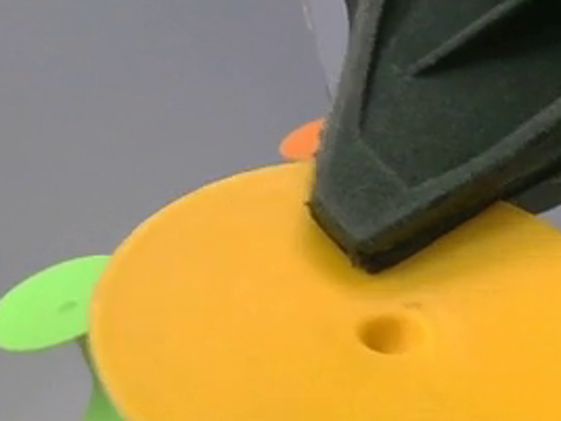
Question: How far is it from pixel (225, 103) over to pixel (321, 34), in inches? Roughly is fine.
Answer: 7 in

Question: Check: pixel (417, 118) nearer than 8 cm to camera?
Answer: No

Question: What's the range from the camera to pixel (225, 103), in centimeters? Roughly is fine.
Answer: 94 cm

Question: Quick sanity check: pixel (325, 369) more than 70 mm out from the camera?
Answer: Yes

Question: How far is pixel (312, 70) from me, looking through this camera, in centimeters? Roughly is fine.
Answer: 105 cm

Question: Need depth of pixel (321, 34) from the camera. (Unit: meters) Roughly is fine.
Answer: 1.04 m

